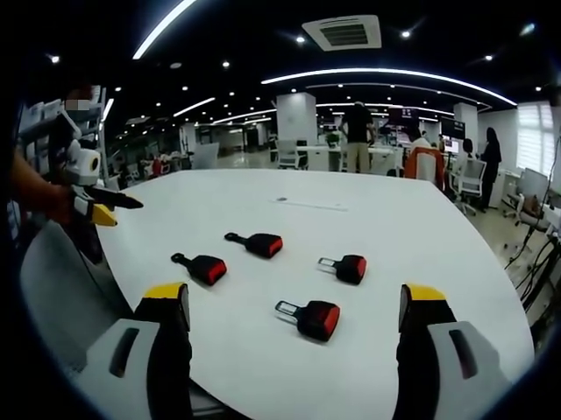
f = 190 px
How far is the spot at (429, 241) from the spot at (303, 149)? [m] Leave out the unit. 3.08
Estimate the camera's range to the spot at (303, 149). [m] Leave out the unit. 3.23
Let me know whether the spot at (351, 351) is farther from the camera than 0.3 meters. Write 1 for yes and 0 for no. 0
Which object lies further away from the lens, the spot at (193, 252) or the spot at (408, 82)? spot at (408, 82)
